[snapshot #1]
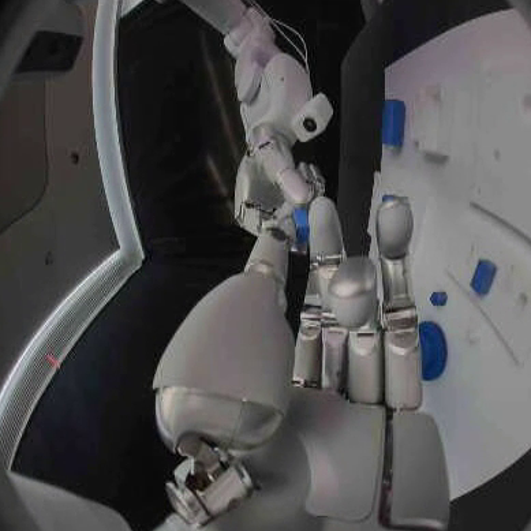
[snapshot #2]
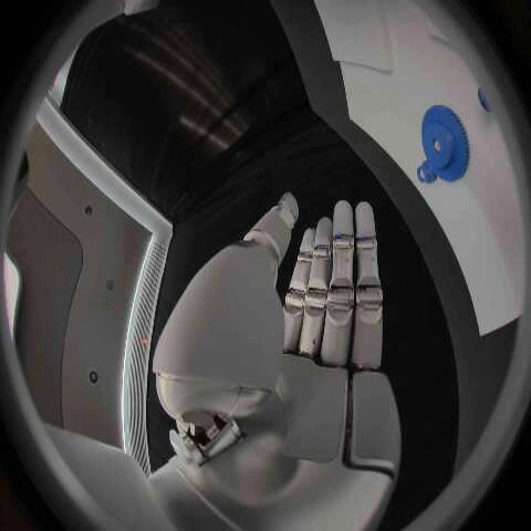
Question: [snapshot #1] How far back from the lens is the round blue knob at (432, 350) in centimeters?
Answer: roughly 14.4 cm

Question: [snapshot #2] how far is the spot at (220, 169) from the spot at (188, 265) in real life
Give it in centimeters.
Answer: roughly 74.6 cm

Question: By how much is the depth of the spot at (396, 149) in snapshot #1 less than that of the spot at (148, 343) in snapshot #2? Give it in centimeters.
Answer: 84.5 cm

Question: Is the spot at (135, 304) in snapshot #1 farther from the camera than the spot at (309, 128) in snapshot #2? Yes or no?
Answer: yes

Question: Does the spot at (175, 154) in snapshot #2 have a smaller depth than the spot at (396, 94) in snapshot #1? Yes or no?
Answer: no

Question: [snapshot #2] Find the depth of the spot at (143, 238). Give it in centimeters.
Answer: roughly 122.0 cm

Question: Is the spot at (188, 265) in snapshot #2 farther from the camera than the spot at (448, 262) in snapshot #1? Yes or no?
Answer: yes

